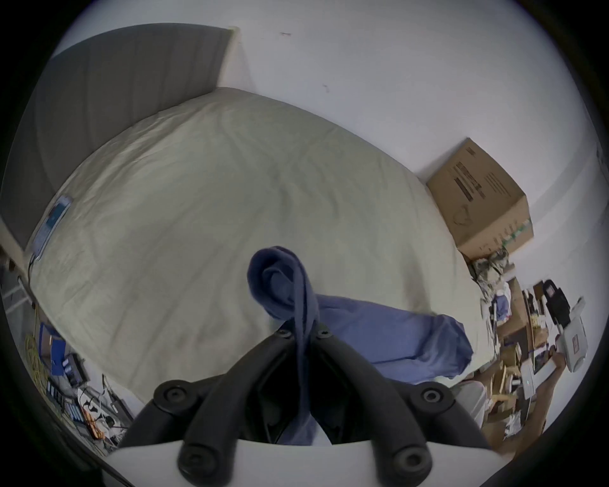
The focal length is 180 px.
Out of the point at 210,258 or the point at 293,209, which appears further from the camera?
the point at 293,209

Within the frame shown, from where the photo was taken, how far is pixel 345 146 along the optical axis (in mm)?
696

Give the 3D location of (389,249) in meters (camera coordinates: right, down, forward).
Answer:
(0.215, 0.015, 0.426)

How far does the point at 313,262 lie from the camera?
31.3 cm

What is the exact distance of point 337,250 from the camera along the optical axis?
35.0cm

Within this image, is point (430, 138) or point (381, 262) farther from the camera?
point (430, 138)

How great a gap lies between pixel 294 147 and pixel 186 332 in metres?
0.537

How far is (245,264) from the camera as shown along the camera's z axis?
0.261 meters

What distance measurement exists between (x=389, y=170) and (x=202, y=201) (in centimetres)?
82.1

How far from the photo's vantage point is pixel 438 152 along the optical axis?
2.872 ft

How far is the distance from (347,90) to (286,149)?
2.143ft

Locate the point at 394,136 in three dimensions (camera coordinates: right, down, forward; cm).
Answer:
(53.9, -65.0, 87.6)

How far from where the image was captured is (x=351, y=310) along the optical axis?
0.281 m

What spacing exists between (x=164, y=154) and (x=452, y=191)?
52.78 inches

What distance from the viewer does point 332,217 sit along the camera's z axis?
0.397 m

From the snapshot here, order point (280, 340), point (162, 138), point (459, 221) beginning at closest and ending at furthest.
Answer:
point (280, 340), point (162, 138), point (459, 221)

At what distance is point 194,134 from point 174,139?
2.34 inches

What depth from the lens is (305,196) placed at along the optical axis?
0.396 meters

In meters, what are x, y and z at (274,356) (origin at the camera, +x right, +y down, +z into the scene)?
(-0.014, 0.051, 0.071)

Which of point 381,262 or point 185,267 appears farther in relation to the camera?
point 381,262

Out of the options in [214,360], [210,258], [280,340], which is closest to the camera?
[280,340]

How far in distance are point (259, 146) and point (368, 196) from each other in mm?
353

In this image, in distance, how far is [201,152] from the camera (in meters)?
0.345
